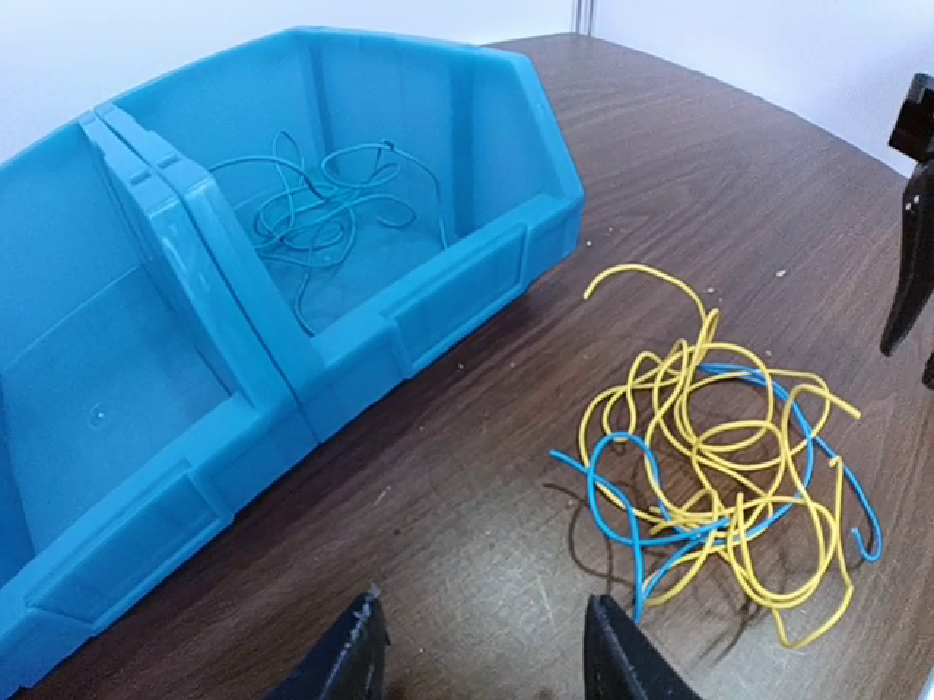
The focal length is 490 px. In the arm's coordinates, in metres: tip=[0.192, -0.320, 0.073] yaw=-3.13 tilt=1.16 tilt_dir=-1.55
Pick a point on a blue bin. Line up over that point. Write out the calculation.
Blue bin: pixel (248, 247)
Spot straight below the gripper: (484, 658)
Gap right in the image ≈ -0.068 m
Gap up in the image ≈ 0.087 m
Image right, in the arm's axes = (cos(yaw), sin(yaw)) = (cos(-3.13), sin(-3.13)) = (-1.000, -0.012)
Image up, in the arm's axes = (-sin(yaw), cos(yaw)) = (0.012, -1.000)
Move = gap right * image right + gap up * image up = -0.068 * (-1.000, -0.012) + 0.087 * (0.012, -1.000) = (0.069, -0.086) m
New position = tip + move = (0.192, -0.320) + (0.069, -0.086) = (0.261, -0.406) m
Distance to move = sqrt(0.069^2 + (-0.086)^2) = 0.110 m
Lined up to begin with (within 0.02 m)? 0.110 >= 0.02, so no
